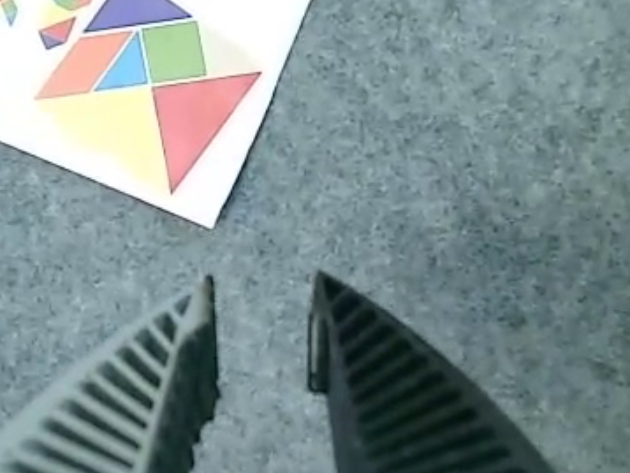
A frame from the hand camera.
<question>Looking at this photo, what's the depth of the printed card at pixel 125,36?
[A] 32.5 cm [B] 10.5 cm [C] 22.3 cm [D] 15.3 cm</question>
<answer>C</answer>
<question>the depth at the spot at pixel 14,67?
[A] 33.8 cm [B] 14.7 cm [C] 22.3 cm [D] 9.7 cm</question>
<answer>C</answer>
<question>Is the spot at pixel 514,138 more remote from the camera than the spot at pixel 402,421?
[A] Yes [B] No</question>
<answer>A</answer>
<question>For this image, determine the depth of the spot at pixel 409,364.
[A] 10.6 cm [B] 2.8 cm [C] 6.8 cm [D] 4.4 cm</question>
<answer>A</answer>
